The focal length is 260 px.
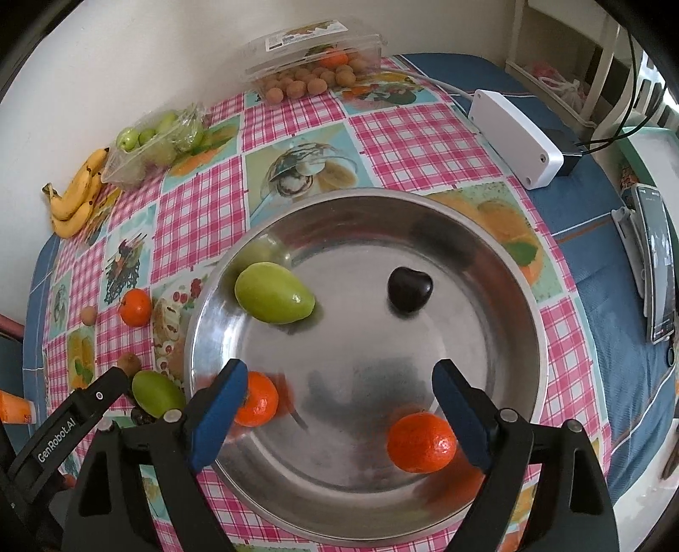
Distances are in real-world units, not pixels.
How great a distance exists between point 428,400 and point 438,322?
54 millimetres

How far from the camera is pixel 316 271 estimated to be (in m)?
0.194

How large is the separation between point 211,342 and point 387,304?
0.129 m

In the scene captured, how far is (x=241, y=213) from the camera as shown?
230mm

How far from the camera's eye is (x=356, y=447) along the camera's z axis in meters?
0.153

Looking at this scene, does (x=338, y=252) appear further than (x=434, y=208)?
Yes

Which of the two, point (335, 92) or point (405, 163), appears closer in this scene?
point (405, 163)

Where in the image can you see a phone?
(658,263)

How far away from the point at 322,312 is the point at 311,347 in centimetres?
2.6

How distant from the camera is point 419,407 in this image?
0.509 ft

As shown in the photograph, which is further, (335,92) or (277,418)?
(335,92)

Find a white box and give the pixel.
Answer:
(516, 140)

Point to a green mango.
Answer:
(274, 292)

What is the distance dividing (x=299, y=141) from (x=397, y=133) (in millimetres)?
104

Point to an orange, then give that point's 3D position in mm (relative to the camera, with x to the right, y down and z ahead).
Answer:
(421,443), at (44, 79, 116)

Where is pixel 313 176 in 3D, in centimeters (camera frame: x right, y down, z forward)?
(-2.3, -10.9, 22.8)

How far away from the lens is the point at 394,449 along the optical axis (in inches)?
4.88

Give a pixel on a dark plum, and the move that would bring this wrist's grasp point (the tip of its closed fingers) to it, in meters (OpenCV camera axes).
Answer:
(410, 289), offset (0.044, -0.038, 0.029)

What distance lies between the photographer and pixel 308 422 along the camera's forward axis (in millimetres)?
163

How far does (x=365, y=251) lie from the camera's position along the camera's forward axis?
0.191 meters

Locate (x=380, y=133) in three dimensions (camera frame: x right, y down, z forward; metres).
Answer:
(0.044, -0.165, 0.233)

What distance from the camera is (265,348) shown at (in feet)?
0.602

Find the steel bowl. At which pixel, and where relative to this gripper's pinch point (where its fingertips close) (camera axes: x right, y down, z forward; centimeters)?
(488, 238), offset (9.7, -7.1, 1.8)
